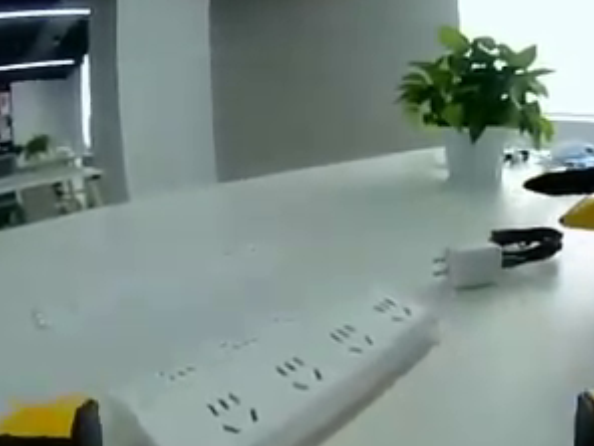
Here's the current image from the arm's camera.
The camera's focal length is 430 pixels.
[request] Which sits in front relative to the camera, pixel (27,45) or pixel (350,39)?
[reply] Pretty sure it's pixel (350,39).
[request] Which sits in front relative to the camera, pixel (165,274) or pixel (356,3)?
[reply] Pretty sure it's pixel (165,274).
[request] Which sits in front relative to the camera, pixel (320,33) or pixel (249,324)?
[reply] Pretty sure it's pixel (249,324).
